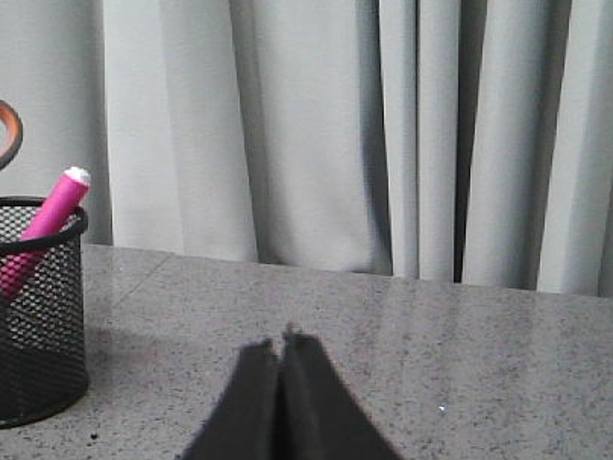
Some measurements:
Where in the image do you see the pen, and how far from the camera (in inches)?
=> column 49, row 219, 15.8 inches
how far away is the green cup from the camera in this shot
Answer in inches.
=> No green cup visible.
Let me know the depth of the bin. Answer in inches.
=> Approximately 14.4 inches.
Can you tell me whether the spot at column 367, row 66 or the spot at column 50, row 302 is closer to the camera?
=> The spot at column 50, row 302.
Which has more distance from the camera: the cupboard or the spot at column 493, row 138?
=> Not in view.
